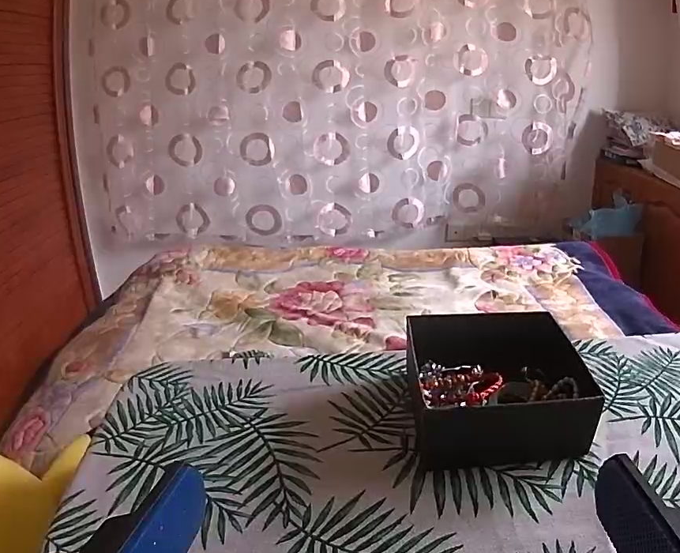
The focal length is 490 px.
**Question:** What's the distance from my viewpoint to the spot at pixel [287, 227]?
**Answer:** Roughly 2.22 meters.

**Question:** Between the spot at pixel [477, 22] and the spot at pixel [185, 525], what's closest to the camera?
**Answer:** The closer one is the spot at pixel [185, 525].

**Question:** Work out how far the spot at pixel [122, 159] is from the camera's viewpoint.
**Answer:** It's about 2.06 meters away.

